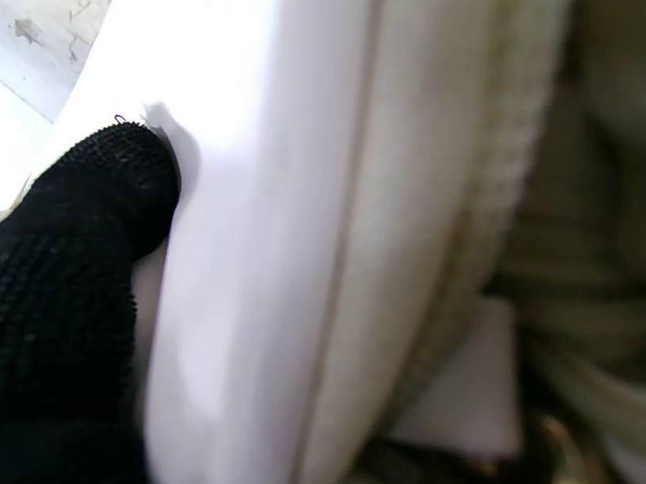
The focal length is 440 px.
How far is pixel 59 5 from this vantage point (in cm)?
27.5

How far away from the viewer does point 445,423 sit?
5.4 centimetres

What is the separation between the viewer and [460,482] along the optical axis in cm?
5.4

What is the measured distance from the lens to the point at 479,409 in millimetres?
55

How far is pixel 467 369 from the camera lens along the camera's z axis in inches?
2.18

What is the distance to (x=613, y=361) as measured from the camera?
56 millimetres

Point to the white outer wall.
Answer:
[256, 205]

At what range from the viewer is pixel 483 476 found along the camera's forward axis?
2.15 inches
